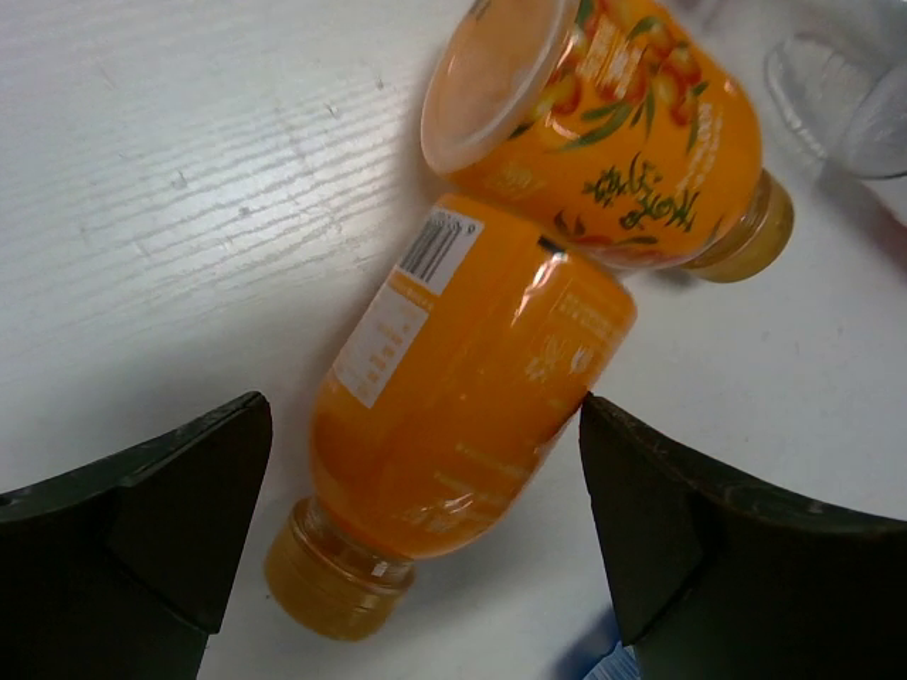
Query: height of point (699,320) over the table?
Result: Its height is 0.0 cm.
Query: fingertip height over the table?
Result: The drop is 3.9 cm.
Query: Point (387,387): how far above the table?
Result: Its height is 5.4 cm.
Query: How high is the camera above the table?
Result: The camera is at 18.2 cm.
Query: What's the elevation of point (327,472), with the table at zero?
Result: It's 4.4 cm up.
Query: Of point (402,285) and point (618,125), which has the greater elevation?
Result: It's point (618,125).
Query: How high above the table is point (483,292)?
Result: Its height is 6.2 cm.
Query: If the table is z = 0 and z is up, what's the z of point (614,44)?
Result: It's 7.3 cm up.
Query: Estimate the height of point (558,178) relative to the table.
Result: Its height is 5.9 cm.
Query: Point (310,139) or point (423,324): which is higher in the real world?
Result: It's point (423,324).
